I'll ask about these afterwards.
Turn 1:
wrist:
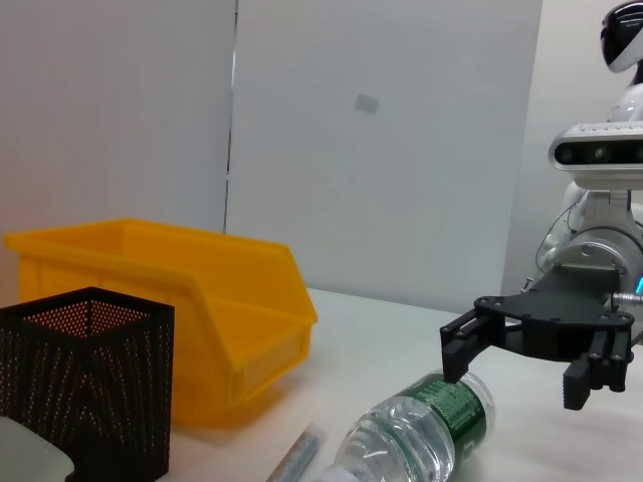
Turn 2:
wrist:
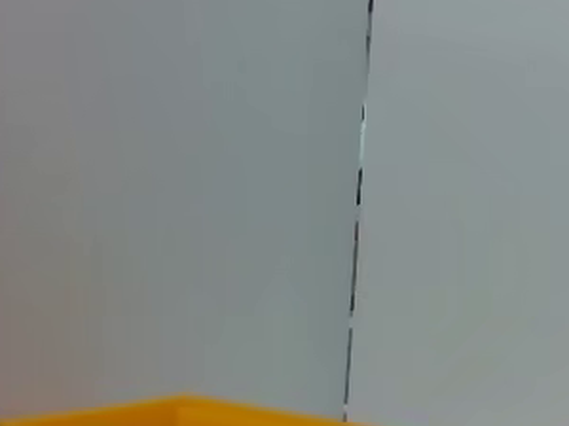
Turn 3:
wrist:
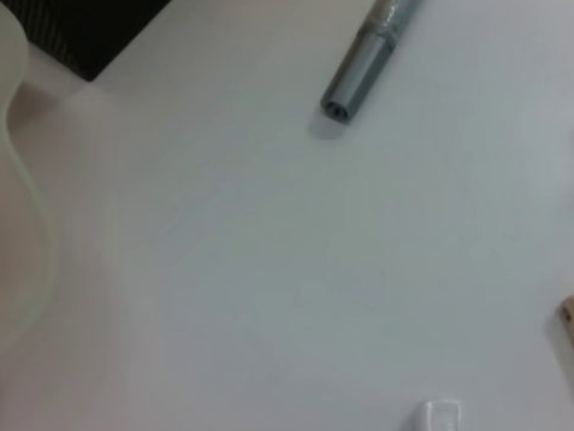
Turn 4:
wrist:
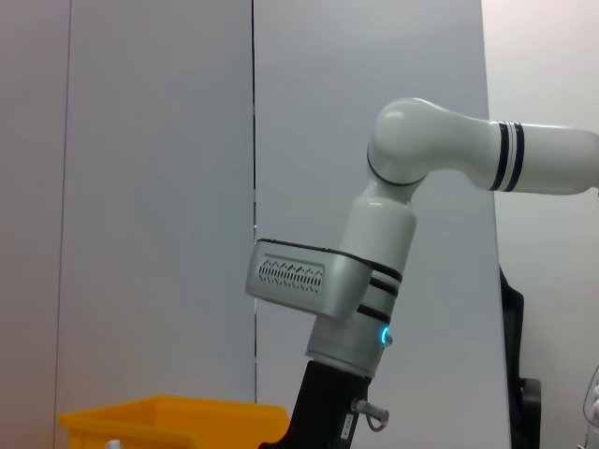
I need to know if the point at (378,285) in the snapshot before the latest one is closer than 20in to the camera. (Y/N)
Y
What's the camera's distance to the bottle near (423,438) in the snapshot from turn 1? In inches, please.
14.4in
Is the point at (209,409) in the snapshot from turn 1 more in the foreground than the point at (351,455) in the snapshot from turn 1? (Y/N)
N
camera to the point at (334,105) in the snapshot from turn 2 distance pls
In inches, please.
36.0in
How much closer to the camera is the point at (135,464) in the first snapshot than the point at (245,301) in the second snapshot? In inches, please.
17.8in
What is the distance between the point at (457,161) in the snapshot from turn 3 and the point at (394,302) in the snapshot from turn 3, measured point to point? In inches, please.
2.1in
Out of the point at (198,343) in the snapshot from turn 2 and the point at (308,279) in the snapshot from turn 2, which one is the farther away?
The point at (308,279) in the snapshot from turn 2
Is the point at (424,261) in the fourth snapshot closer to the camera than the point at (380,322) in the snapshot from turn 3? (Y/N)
N
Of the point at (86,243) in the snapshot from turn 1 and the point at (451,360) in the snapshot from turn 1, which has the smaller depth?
The point at (451,360) in the snapshot from turn 1
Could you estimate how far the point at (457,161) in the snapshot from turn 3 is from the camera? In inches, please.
9.6in
